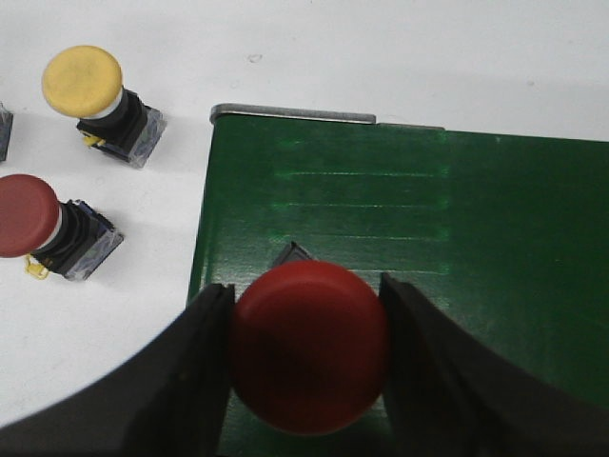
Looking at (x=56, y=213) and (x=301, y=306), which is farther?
(x=56, y=213)

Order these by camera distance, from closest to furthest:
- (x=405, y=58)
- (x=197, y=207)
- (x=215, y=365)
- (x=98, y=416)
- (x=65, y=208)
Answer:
(x=98, y=416) → (x=215, y=365) → (x=65, y=208) → (x=197, y=207) → (x=405, y=58)

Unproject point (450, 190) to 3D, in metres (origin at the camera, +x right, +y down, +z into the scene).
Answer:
(0.067, -0.008, 0.215)

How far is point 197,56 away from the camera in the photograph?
0.314 metres

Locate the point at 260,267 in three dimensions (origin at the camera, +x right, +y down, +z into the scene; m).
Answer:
(-0.020, 0.026, 0.207)

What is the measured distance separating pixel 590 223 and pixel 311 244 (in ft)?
0.410

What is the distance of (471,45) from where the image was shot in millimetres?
315

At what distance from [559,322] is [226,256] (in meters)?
0.146

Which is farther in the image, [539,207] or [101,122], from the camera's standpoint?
[101,122]

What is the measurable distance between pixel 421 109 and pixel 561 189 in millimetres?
112

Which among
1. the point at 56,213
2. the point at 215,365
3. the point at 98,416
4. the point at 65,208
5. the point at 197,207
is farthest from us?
the point at 197,207

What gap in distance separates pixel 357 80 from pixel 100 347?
22.5 centimetres

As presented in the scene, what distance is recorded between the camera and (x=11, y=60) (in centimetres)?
31.4

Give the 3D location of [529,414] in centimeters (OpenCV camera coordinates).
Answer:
(3.1, 2.8, 6.4)

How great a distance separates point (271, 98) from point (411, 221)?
0.140 m

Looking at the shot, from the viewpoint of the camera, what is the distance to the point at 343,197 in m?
0.215

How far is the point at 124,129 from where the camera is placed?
0.855 feet

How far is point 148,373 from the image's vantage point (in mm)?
76

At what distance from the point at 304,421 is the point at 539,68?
11.40 inches

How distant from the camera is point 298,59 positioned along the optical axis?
1.027 ft

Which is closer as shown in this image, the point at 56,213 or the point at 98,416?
the point at 98,416

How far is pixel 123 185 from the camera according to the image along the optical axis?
0.289 m

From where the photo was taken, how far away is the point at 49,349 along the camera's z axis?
0.264m
